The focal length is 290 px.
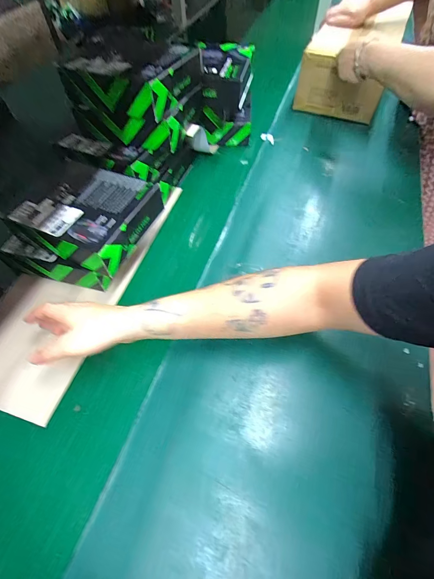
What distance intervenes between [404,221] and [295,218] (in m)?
0.20

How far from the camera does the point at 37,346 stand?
43.0 cm

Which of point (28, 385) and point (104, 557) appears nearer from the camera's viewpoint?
point (104, 557)

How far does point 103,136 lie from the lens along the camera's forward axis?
53.6cm

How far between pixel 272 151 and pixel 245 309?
0.49 meters

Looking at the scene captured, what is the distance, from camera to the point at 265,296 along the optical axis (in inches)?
12.89

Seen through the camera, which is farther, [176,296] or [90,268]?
[90,268]

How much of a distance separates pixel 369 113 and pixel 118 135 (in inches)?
23.46

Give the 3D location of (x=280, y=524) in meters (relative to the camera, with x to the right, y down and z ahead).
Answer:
(0.068, 0.248, 0.314)

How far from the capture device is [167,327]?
344 mm

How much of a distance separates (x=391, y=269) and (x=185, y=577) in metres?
0.35

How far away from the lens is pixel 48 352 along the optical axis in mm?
334

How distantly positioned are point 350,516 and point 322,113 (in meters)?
0.85

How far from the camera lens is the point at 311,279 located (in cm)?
32.1

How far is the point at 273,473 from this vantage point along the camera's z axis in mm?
338

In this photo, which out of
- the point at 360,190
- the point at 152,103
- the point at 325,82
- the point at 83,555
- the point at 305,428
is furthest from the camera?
the point at 325,82

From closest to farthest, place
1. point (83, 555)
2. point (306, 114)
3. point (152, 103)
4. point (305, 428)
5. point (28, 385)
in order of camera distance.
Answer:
point (83, 555)
point (305, 428)
point (28, 385)
point (152, 103)
point (306, 114)

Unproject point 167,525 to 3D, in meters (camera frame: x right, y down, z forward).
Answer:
(-0.051, 0.246, 0.311)

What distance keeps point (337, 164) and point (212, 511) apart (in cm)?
67.7

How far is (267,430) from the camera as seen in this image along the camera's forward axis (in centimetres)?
35.9

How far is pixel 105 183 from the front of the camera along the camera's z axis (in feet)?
1.56

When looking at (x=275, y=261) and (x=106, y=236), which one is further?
(x=275, y=261)

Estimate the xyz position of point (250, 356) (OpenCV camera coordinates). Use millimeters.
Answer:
(46, 92, 408)
